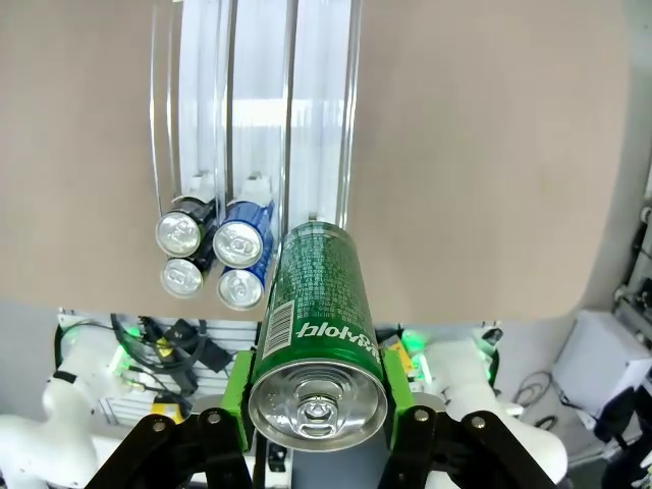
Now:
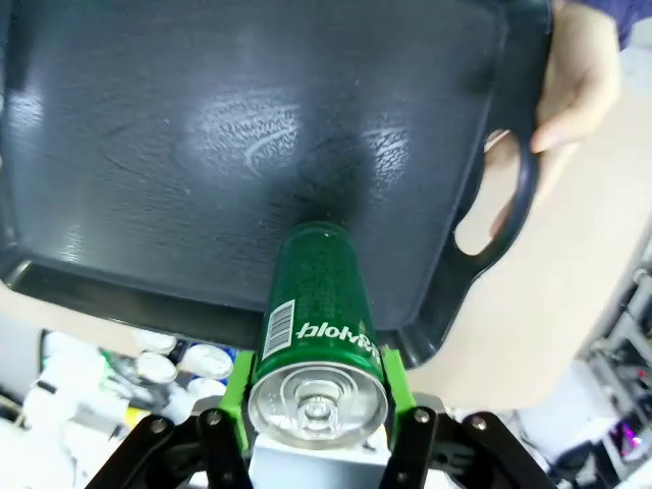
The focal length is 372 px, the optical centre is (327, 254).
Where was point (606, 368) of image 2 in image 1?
[633, 313]
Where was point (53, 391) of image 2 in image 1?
[72, 380]
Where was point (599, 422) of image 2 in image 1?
[638, 365]
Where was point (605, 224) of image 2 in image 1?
[590, 97]
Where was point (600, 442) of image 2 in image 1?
[641, 388]
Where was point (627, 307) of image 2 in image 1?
[641, 248]
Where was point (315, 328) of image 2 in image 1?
moved
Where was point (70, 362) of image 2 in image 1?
[89, 353]
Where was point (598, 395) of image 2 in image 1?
[631, 342]
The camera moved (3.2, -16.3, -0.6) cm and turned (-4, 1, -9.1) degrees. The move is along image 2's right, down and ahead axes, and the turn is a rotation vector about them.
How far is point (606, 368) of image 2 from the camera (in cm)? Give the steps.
Same point in image 1: (633, 313)
Lens distortion: too large to triangulate
Estimated depth ≈ 161.5 cm
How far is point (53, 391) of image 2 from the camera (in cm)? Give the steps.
Same point in image 1: (72, 380)
Lens distortion: too large to triangulate
Estimated depth ≈ 59.5 cm
